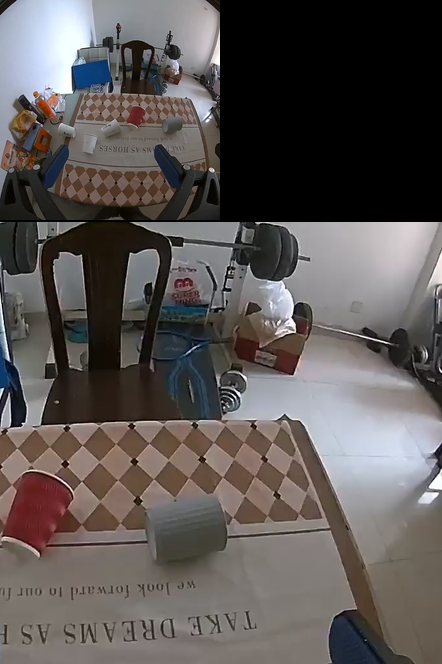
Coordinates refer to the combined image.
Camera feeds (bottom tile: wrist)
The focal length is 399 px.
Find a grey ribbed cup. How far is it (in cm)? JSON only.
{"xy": [186, 528], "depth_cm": 53.7}
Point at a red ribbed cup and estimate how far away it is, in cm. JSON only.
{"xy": [36, 513], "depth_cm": 54.2}
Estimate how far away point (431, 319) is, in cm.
233.4
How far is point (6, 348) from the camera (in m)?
1.269
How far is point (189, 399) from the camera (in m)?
1.752
